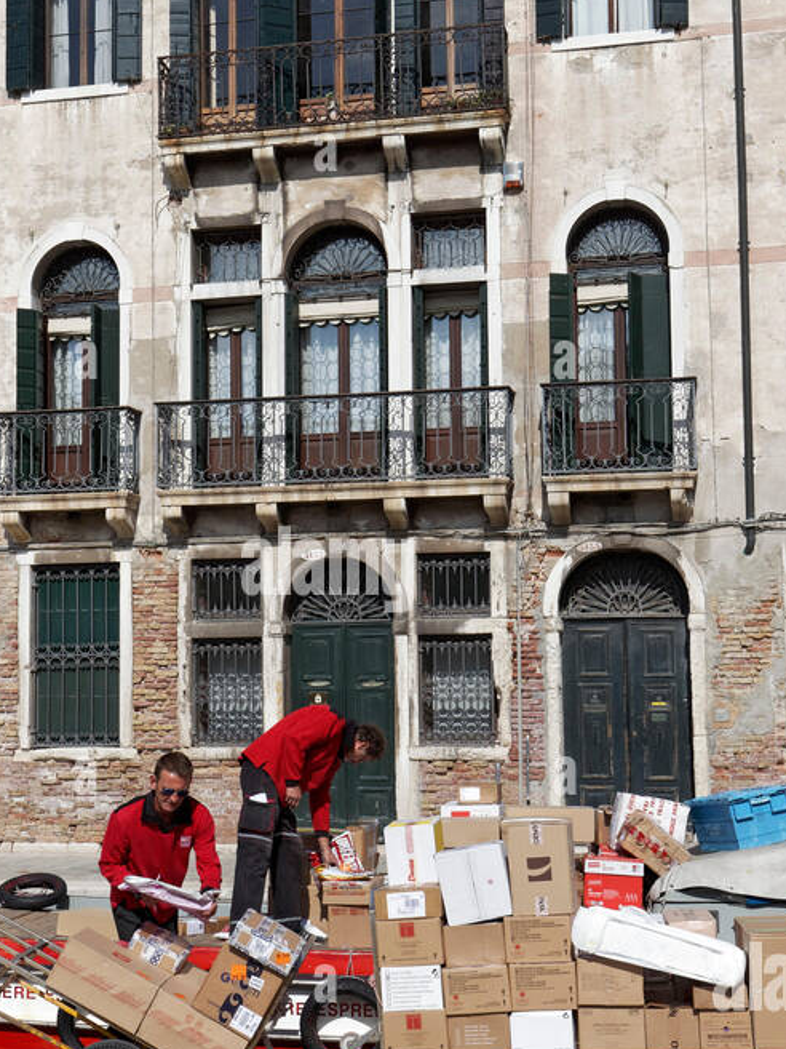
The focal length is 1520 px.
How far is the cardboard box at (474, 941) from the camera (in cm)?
636.7
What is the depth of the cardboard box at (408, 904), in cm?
641.8
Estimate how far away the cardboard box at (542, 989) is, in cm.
627.7
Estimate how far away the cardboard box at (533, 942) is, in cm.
630.1
